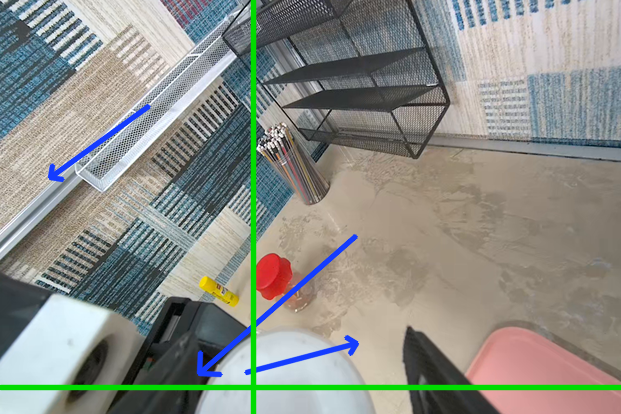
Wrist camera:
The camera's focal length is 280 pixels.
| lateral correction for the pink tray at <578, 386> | right |
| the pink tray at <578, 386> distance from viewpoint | 10.8 inches |
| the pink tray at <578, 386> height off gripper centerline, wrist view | down: 7.6 inches |
